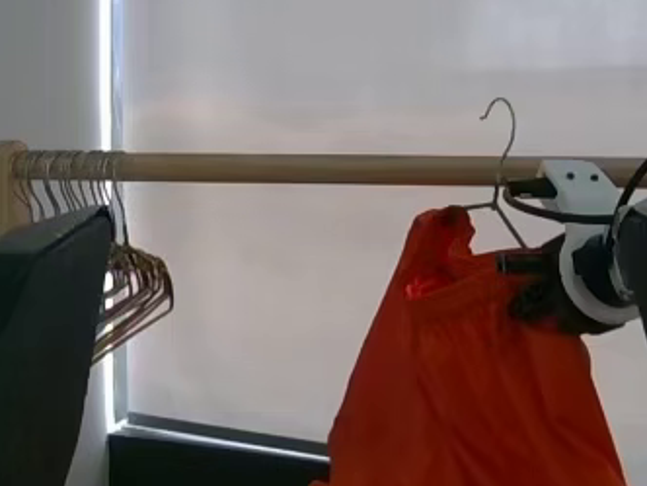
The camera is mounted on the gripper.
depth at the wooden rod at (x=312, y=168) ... 0.69 m
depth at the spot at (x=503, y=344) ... 0.60 m
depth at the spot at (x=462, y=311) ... 0.62 m
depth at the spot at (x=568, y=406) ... 0.56 m
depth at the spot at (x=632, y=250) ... 0.11 m
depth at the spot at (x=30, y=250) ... 0.08 m
